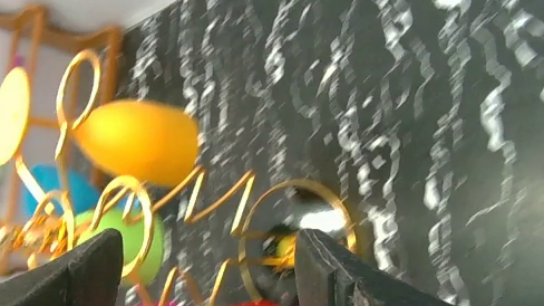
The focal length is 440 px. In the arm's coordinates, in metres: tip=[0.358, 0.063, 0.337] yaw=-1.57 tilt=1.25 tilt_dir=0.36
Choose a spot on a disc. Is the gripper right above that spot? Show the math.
Disc: pixel (10, 114)
Going straight down, the gripper lands at: (484, 261)
Offset right in the image ≈ -0.243 m
Offset up in the image ≈ 0.114 m
Image right, in the arm's axes = (cos(yaw), sin(yaw)) = (cos(-1.57), sin(-1.57)) = (0.001, -1.000)
Image up, in the arm's axes = (-sin(yaw), cos(yaw)) = (1.000, 0.001)
Move = offset right × image right + offset up × image up = -0.243 × (0.001, -1.000) + 0.114 × (1.000, 0.001) = (0.114, 0.243) m
Goal = tip + move = (0.358, 0.063) + (0.114, 0.243) = (0.472, 0.306) m
Distance to move = √(0.114² + 0.243²) = 0.268 m
Lined up (within 0.02 m)? 0.268 ≥ 0.02, so no
